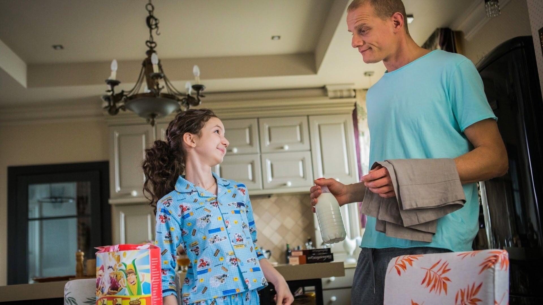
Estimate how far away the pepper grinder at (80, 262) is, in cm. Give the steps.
Edge pixels: (80, 249), (79, 278)
Actual span: about 15.5 cm
Apparent span = sqrt((80 - 79)^2 + (278 - 249)^2) = 29 px
Focal length: about 460 px
Depth = focal length * actual span / apparent span = 460 * 15.5 / 29 = 245.9 cm
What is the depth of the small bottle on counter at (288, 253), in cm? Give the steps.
Edge pixels: (288, 243), (288, 263)
Actual span: about 18.5 cm
Apparent span = 263 - 243 = 20 px
Depth = focal length * actual span / apparent span = 460 * 18.5 / 20 = 425.5 cm
